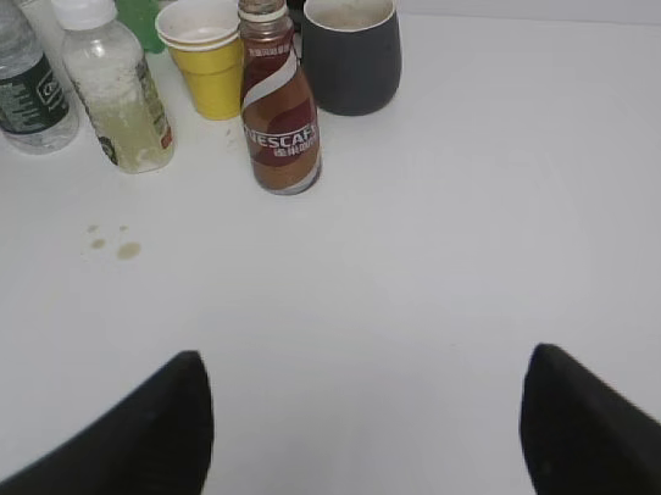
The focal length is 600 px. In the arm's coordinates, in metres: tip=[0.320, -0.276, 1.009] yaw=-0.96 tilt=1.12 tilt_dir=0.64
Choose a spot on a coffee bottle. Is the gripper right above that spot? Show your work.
Coffee bottle: at (278, 116)
Spot straight below the gripper: below the picture
Gap right in the picture ≈ -0.064 m
Gap up in the picture ≈ 0.292 m
Picture right, in the arm's axes = (cos(yaw), sin(yaw)) = (cos(-0.96), sin(-0.96)) = (0.574, -0.819)
Picture up, in the arm's axes = (-sin(yaw), cos(yaw)) = (0.819, 0.574)
Move = gap right × picture right + gap up × picture up = -0.064 × (0.574, -0.819) + 0.292 × (0.819, 0.574) = (0.202, 0.220) m
New position = tip + move = (0.320, -0.276) + (0.202, 0.220) = (0.522, -0.056) m
Distance to move = √(0.202² + 0.220²) = 0.299 m
Lined up (within 0.02 m)? 0.299 ≥ 0.02, so no
